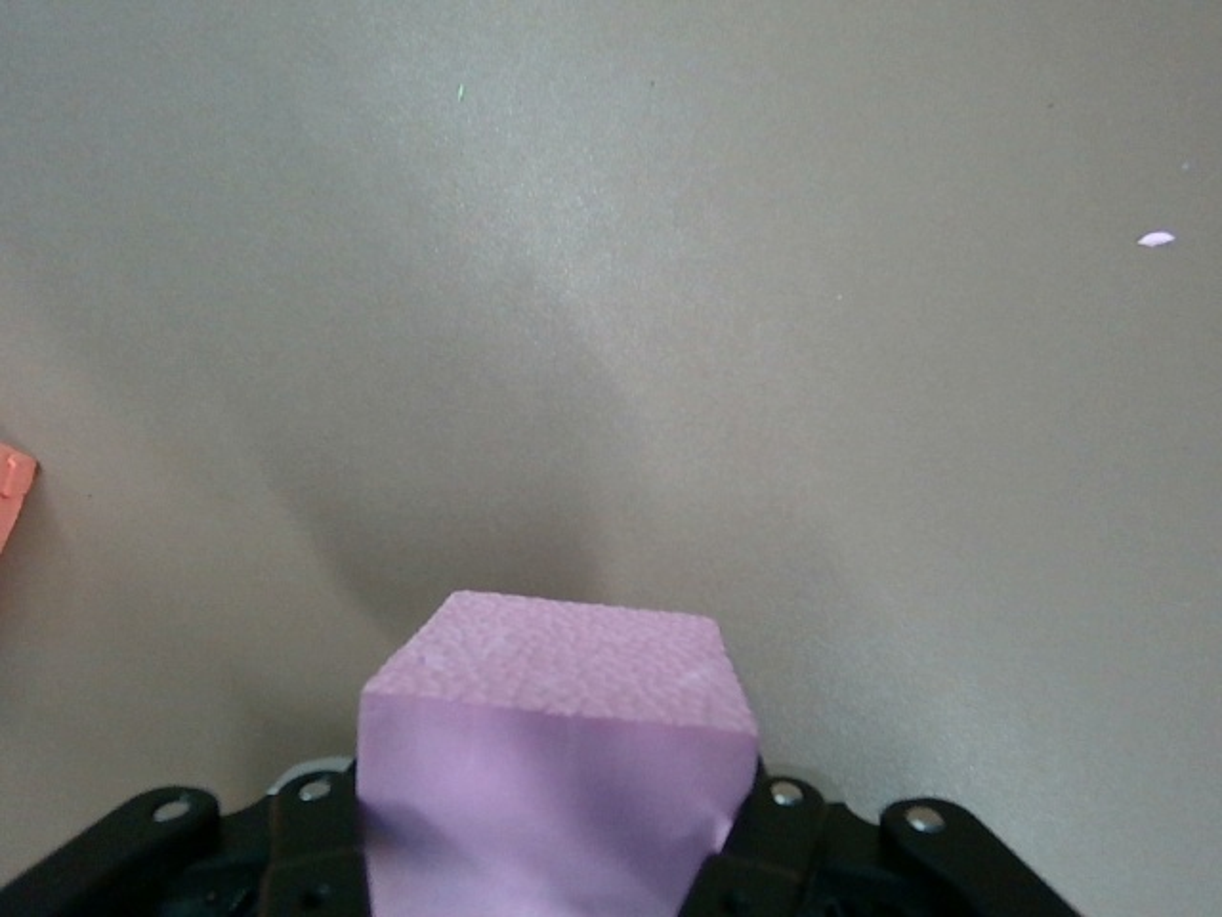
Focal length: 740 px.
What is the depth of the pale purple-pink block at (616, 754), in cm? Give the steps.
Real span ~ 5.9 cm
Endpoints: (359, 754), (757, 754)
Span in pixels = 757 - 359 = 398 px
Depth = focal length * real span / span in pixels = 740 * 5.9 / 398 = 11.0 cm
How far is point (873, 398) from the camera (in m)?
0.221
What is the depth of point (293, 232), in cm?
22.1
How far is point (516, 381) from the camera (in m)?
0.223
